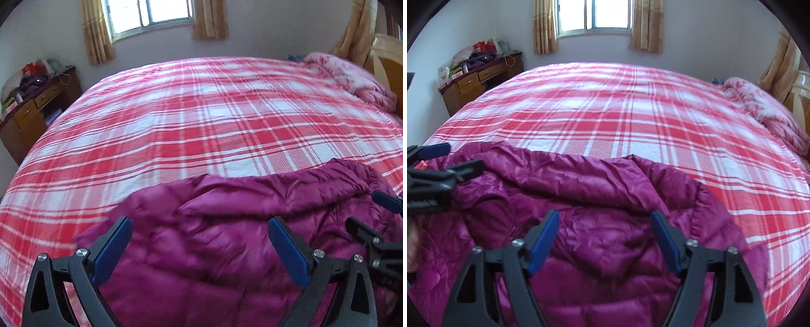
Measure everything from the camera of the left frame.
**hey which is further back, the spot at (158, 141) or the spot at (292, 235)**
spot at (158, 141)

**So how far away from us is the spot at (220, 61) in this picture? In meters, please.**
0.774

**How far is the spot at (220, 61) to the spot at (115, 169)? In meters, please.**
0.801

